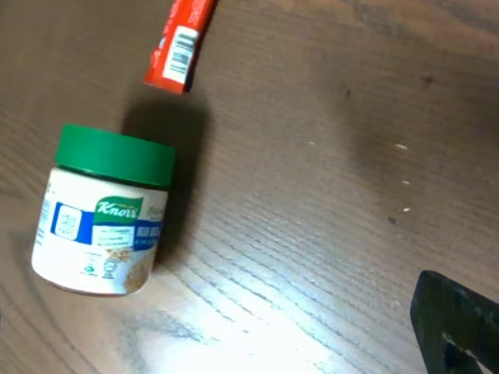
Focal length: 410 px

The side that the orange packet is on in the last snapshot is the left.
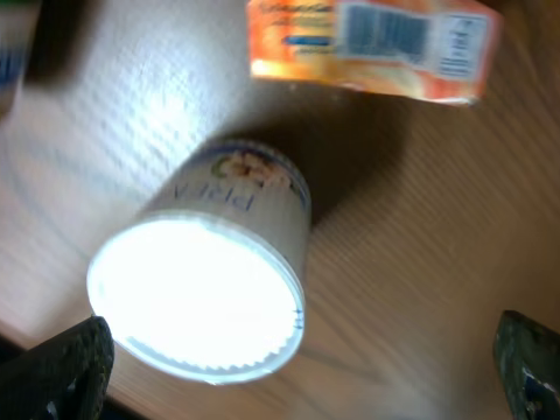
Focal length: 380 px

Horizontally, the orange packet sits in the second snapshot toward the right.
